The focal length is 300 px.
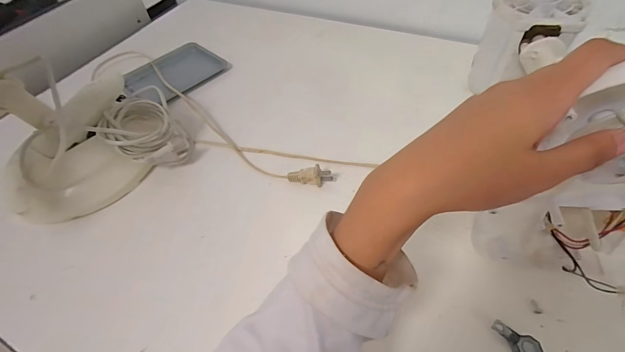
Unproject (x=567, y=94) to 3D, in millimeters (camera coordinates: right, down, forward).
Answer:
(125, -40, 149)

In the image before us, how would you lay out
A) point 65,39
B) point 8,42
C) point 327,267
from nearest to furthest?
point 327,267, point 8,42, point 65,39

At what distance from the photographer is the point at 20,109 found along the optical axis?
13.11 inches

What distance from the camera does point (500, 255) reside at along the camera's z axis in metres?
0.303

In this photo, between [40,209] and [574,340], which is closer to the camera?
[574,340]

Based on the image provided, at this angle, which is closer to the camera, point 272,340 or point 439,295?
point 272,340

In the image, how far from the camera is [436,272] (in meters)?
0.303

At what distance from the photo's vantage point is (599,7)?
45.9cm

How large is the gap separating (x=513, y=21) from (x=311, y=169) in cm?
29.6

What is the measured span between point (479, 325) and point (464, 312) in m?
0.015

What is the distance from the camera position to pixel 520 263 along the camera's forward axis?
303 millimetres

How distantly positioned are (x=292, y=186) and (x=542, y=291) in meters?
0.281

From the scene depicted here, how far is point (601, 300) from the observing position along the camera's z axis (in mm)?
279

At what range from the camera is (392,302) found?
0.181 metres

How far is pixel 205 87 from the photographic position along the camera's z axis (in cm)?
51.7

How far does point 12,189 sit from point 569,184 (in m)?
0.575

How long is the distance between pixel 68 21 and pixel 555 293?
82.0 centimetres

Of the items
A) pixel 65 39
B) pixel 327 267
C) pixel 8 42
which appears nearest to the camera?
pixel 327 267

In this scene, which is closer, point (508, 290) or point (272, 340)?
point (272, 340)

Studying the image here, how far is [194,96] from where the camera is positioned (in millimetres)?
498

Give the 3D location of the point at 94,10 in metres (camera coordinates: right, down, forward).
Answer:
(-0.435, -0.331, 0.606)

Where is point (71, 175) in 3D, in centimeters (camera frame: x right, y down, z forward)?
(-29.2, 0.0, 36.7)
